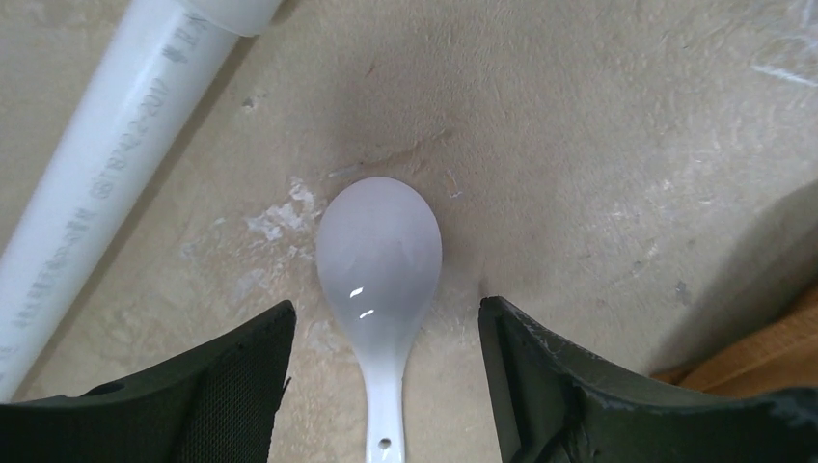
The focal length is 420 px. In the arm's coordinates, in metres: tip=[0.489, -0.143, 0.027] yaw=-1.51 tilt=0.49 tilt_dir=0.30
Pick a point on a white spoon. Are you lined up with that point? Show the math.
White spoon: pixel (379, 251)
Spot straight below the gripper: (393, 305)
Gap right in the image: about -0.004 m
Gap up in the image: about 0.022 m
Image right, in the arm's axes = (cos(yaw), sin(yaw)) = (cos(-1.51), sin(-1.51)) = (0.061, -0.998)
Image up, in the arm's axes = (-sin(yaw), cos(yaw)) = (0.998, 0.061)
Move = gap right * image right + gap up * image up = -0.004 * (0.061, -0.998) + 0.022 * (0.998, 0.061) = (0.022, 0.005) m
Goal = tip + move = (0.489, -0.143) + (0.022, 0.005) = (0.511, -0.138) m
Length of the move = sqrt(0.022^2 + 0.005^2) = 0.023 m
Lined up (within 0.02 m)? 0.023 >= 0.02, so no
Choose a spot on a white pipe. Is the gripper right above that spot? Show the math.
White pipe: pixel (169, 48)
Spot straight below the gripper: (393, 305)
Gap right in the image: about -0.054 m
Gap up in the image: about 0.082 m
Image right, in the arm's axes = (cos(yaw), sin(yaw)) = (cos(-1.51), sin(-1.51)) = (0.061, -0.998)
Image up, in the arm's axes = (-sin(yaw), cos(yaw)) = (0.998, 0.061)
Move = gap right * image right + gap up * image up = -0.054 * (0.061, -0.998) + 0.082 * (0.998, 0.061) = (0.079, 0.059) m
Goal = tip + move = (0.489, -0.143) + (0.079, 0.059) = (0.568, -0.084) m
Length of the move = sqrt(0.079^2 + 0.059^2) = 0.099 m
Lined up (within 0.02 m)? 0.099 >= 0.02, so no
